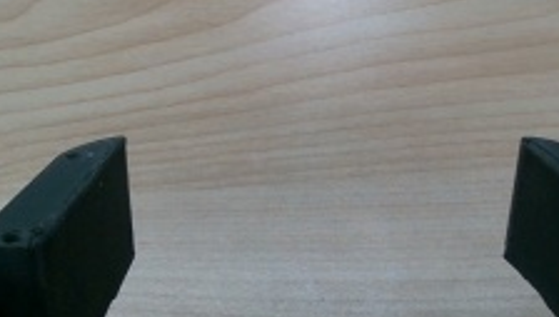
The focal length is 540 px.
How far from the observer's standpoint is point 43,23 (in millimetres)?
188

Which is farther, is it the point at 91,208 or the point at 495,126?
the point at 495,126

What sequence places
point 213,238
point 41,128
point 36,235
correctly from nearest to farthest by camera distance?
point 36,235 < point 213,238 < point 41,128

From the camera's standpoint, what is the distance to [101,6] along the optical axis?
0.626 feet

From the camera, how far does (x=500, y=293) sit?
0.420ft

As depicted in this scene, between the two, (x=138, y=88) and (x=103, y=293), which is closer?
(x=103, y=293)

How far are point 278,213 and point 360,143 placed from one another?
0.03m

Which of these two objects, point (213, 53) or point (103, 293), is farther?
point (213, 53)

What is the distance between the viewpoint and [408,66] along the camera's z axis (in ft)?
0.55

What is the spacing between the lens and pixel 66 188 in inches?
3.02

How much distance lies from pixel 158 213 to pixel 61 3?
97 mm

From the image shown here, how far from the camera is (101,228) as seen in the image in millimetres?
82

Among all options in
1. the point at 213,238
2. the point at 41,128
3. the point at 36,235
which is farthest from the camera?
the point at 41,128

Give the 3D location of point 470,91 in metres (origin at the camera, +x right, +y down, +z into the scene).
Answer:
(0.057, -0.020, 0.161)

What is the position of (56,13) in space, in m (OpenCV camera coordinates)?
(-0.079, -0.052, 0.190)

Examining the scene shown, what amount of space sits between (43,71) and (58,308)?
0.413 feet

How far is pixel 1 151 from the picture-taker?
159mm

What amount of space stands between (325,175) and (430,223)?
30 millimetres

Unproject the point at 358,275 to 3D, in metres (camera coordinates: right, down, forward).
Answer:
(0.019, 0.028, 0.132)

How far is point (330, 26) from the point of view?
17.9 centimetres

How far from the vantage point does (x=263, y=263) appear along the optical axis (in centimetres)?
13.6

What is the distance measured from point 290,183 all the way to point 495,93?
67 millimetres
